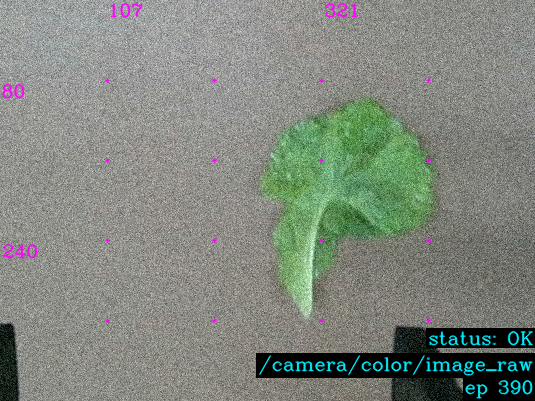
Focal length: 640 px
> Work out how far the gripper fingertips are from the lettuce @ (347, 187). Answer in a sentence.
Measured from the fingertips, the lettuce @ (347, 187) is 34.7 cm away.
